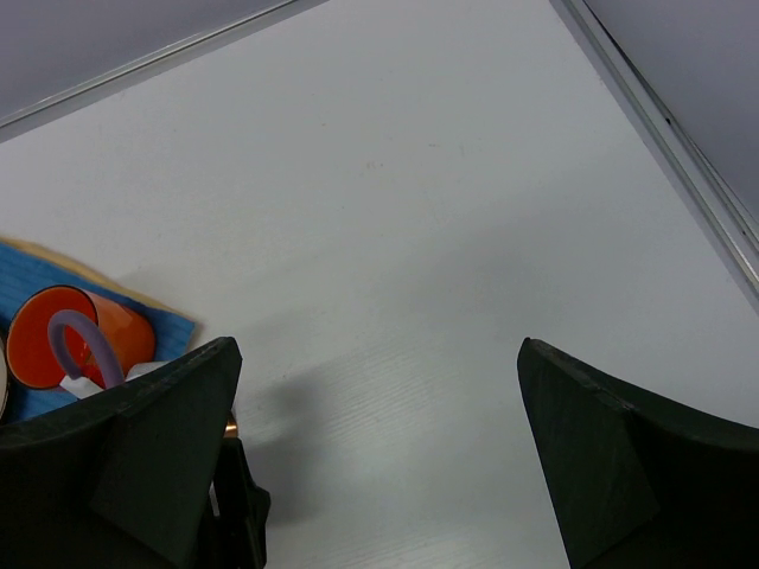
**You're trying to reach the orange cup. Move left or right?**
left

**How far forward along the gripper's pointing direction does the orange cup sit relative to the gripper's fingertips, in mm?**
153 millimetres

